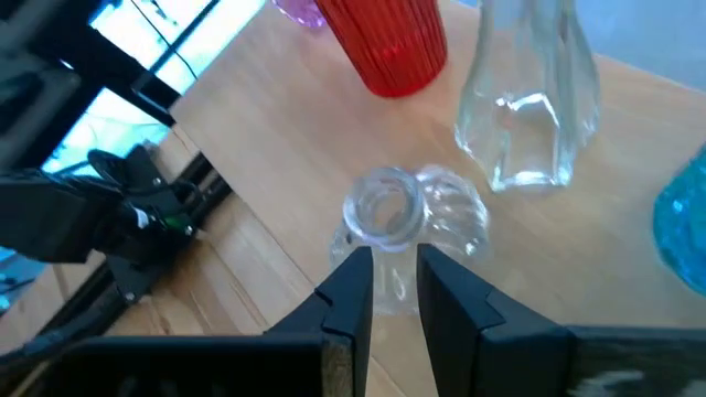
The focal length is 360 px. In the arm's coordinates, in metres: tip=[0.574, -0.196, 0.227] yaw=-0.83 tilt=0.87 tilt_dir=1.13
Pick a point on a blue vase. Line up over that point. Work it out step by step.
Blue vase: pixel (680, 205)
Spot straight below the gripper: (447, 298)
Offset right in the picture ≈ 0.092 m
Offset up in the picture ≈ 0.025 m
Picture right, in the arm's axes = (cos(yaw), sin(yaw)) = (cos(-0.83), sin(-0.83)) = (0.675, -0.738)
Picture up, in the arm's axes = (-sin(yaw), cos(yaw)) = (0.738, 0.675)
Move = offset right × picture right + offset up × picture up = 0.092 × (0.675, -0.738) + 0.025 × (0.738, 0.675) = (0.081, -0.051) m
New position = tip + move = (0.574, -0.196) + (0.081, -0.051) = (0.655, -0.247) m
Length of the move = √(0.081² + (-0.051)²) = 0.096 m
Lined up before moving (within 0.02 m)? 0.096 ≥ 0.02, so no
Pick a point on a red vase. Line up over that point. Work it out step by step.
Red vase: pixel (388, 31)
Spot straight below the gripper: (447, 298)
Offset right in the picture ≈ -0.007 m
Offset up in the picture ≈ 0.124 m
Picture right, in the arm's axes = (cos(yaw), sin(yaw)) = (cos(-0.83), sin(-0.83)) = (0.675, -0.738)
Picture up, in the arm's axes = (-sin(yaw), cos(yaw)) = (0.738, 0.675)
Move = offset right × picture right + offset up × picture up = -0.007 × (0.675, -0.738) + 0.124 × (0.738, 0.675) = (0.087, 0.089) m
New position = tip + move = (0.574, -0.196) + (0.087, 0.089) = (0.661, -0.107) m
Length of the move = √(0.087² + 0.089²) = 0.124 m
Lined up before moving (within 0.02 m)? 0.124 ≥ 0.02, so no
